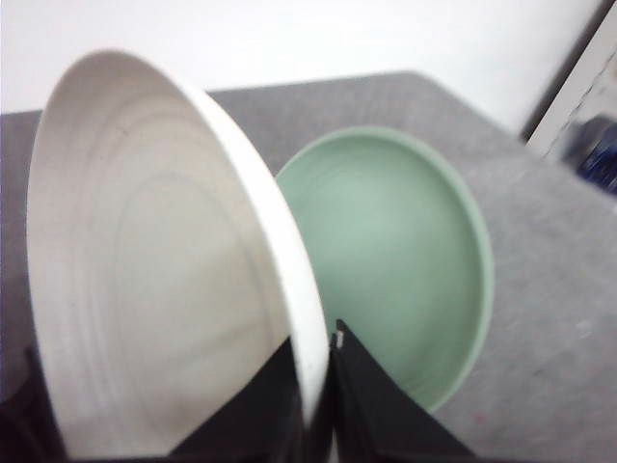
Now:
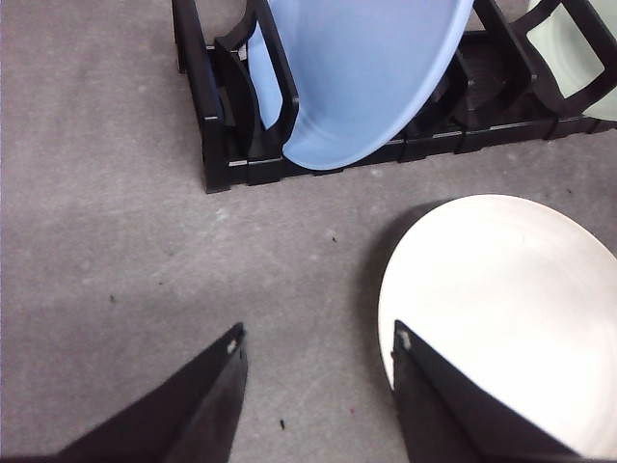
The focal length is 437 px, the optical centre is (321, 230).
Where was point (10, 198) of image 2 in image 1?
out of view
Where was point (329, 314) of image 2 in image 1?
out of view
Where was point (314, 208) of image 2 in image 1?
out of view
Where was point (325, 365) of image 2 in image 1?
out of view
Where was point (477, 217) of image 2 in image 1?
out of view
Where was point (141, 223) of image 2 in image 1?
out of view
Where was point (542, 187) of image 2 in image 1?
out of view
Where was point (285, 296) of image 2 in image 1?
out of view
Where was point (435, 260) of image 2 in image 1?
out of view
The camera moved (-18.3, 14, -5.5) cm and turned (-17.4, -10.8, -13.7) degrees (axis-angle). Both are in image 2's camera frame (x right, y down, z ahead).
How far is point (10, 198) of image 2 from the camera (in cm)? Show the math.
Match in image 1: out of view, so can't triangulate
Estimated depth ≈ 27.6 cm
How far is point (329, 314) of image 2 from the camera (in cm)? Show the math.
Match in image 1: out of view, so can't triangulate
Estimated depth ≈ 29.0 cm
